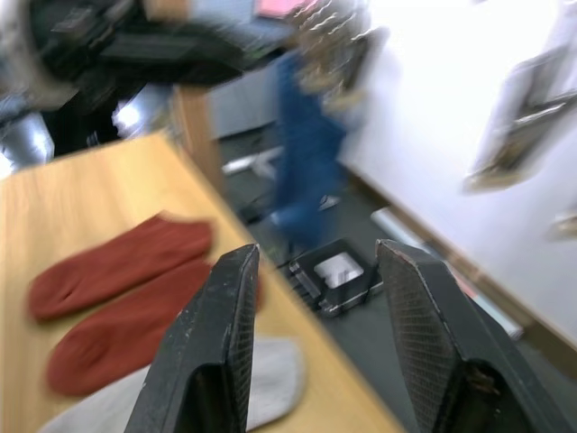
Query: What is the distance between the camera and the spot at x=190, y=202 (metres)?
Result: 0.465 metres.
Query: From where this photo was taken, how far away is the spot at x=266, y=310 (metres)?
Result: 0.332 metres.
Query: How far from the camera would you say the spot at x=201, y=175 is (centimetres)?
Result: 58.7 centimetres.
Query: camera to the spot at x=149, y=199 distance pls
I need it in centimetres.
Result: 47.7 centimetres.
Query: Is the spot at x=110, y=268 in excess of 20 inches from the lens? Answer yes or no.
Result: No.
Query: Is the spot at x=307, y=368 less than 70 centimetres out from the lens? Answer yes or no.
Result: Yes.
